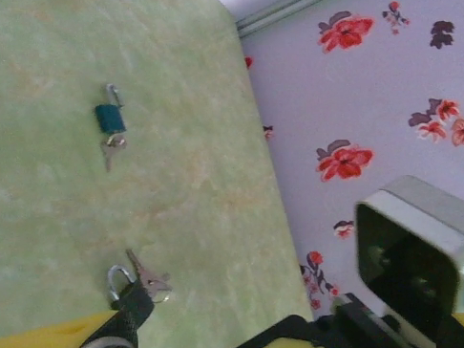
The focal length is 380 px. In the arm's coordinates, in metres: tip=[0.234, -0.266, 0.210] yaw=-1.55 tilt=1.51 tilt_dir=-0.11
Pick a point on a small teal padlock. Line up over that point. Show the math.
Small teal padlock: pixel (110, 119)
Going straight down, the gripper lands: left of the image
Gap right in the image ≈ -0.002 m
Gap up in the image ≈ 0.246 m
Image right, in the arm's axes = (cos(yaw), sin(yaw)) = (cos(-1.55), sin(-1.55)) = (0.021, -1.000)
Image up, in the arm's axes = (-sin(yaw), cos(yaw)) = (1.000, 0.021)
Move = gap right × image right + gap up × image up = -0.002 × (0.021, -1.000) + 0.246 × (1.000, 0.021) = (0.246, 0.007) m
Target = tip + move = (0.234, -0.266) + (0.246, 0.007) = (0.480, -0.259) m
Distance to move = √(0.246² + 0.007²) = 0.246 m
Lined up before the move (within 0.02 m)? 0.246 ≥ 0.02, so no
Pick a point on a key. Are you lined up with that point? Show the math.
Key: pixel (108, 152)
Going straight down, the gripper lands: left of the image
Gap right in the image ≈ 0.019 m
Gap up in the image ≈ 0.227 m
Image right, in the arm's axes = (cos(yaw), sin(yaw)) = (cos(-1.55), sin(-1.55)) = (0.021, -1.000)
Image up, in the arm's axes = (-sin(yaw), cos(yaw)) = (1.000, 0.021)
Move = gap right × image right + gap up × image up = 0.019 × (0.021, -1.000) + 0.227 × (1.000, 0.021) = (0.227, -0.014) m
Target = tip + move = (0.234, -0.266) + (0.227, -0.014) = (0.461, -0.280) m
Distance to move = √(0.227² + (-0.014)²) = 0.227 m
Lined up (within 0.02 m)? 0.227 ≥ 0.02, so no
